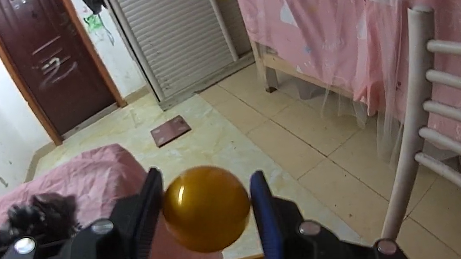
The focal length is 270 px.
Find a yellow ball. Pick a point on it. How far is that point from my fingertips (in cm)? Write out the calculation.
Where the fingertips would meet: pixel (207, 188), depth ~ 12.9 cm
Yellow ball: pixel (206, 208), depth ~ 10.2 cm
Ahead = object depth - fingertip depth = 10.2 - 12.9 = -2.7 cm
Right of the fingertips ~ -0.1 cm
Down from the fingertips ~ 0.1 cm
Total distance = sqrt(ahead**2 + right**2 + down**2) = sqrt((-2.7)**2 + (-0.1)**2 + 0.1**2) = 2.7 cm
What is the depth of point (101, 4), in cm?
176.6
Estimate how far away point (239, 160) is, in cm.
138.6
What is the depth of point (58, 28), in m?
2.254
